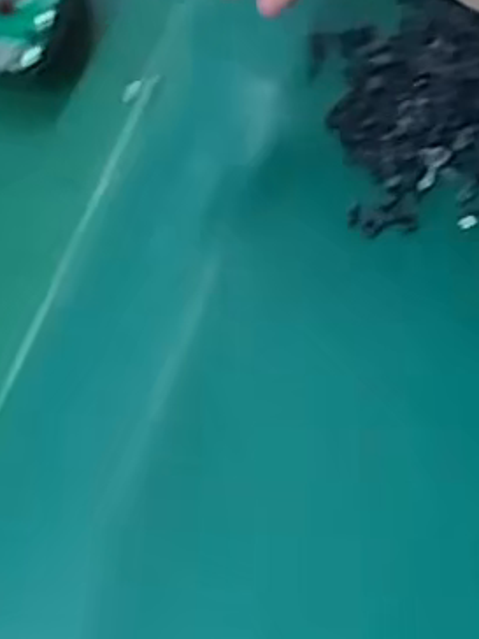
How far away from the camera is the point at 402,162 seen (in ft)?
1.18

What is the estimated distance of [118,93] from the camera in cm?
40.6

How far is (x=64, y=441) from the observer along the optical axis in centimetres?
35.5

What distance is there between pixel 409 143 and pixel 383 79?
3.1 cm

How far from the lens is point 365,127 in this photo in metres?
0.36

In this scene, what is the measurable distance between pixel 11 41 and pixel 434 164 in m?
0.17

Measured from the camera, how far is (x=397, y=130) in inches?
14.30

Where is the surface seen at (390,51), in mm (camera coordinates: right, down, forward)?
(61, -108, 384)

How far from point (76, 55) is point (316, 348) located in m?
0.18

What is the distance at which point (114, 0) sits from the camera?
1.435 feet

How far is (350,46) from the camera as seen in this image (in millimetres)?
393

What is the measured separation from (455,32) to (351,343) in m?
0.13

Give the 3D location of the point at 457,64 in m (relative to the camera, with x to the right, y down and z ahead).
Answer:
(0.085, -0.099, 0.369)

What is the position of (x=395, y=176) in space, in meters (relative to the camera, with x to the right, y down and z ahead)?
(0.058, -0.053, 0.359)

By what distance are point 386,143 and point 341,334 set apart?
74 mm

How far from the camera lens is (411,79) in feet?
1.22

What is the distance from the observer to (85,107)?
41.4 centimetres
